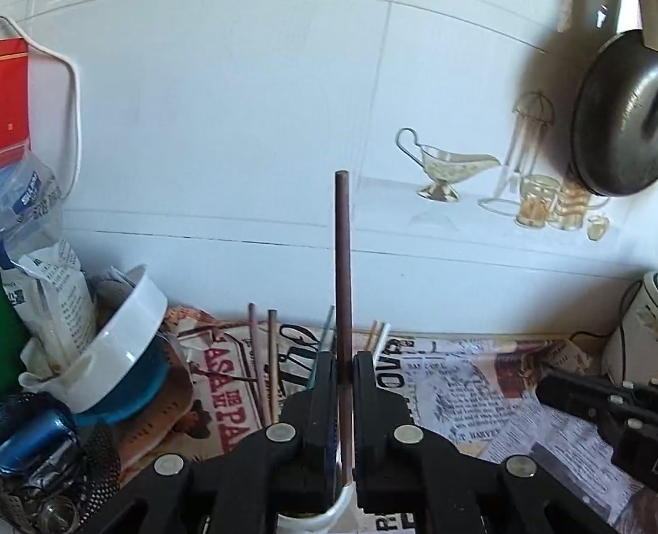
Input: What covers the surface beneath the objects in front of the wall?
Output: The surface is covered with sheets of printed newspaper.
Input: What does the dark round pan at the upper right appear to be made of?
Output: The pan appears to be made of metal.
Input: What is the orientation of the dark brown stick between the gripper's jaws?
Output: Upright
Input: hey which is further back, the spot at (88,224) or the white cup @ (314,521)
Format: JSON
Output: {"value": "spot at (88,224)"}
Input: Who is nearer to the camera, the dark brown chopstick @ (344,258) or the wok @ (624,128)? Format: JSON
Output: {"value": "dark brown chopstick"}
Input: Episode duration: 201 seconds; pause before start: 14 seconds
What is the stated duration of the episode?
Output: 201 seconds
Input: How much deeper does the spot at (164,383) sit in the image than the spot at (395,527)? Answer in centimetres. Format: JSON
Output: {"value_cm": 9.3}
